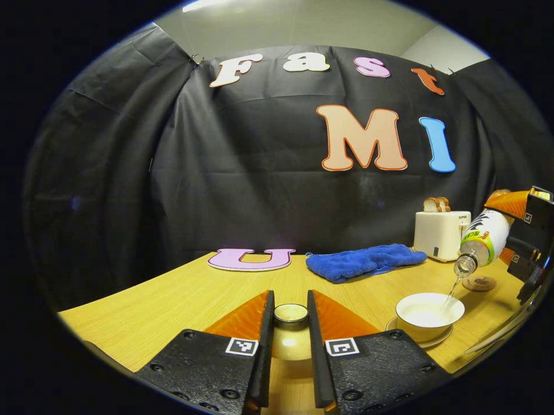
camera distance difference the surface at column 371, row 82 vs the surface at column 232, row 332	686 millimetres
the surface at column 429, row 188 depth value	710 millimetres
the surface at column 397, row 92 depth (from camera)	739 millimetres
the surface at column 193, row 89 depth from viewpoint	914 millimetres
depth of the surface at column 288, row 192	812 millimetres
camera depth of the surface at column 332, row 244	778 millimetres
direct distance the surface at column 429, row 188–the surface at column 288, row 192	739 millimetres
